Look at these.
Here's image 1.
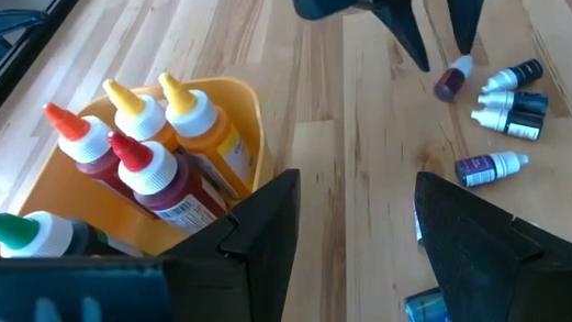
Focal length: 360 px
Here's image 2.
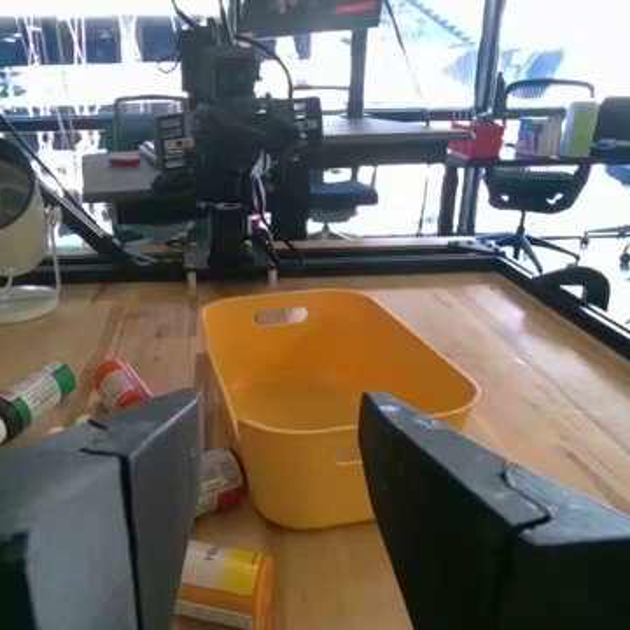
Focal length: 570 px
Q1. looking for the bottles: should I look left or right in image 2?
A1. left

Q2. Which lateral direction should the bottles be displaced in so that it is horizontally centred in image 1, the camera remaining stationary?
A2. left

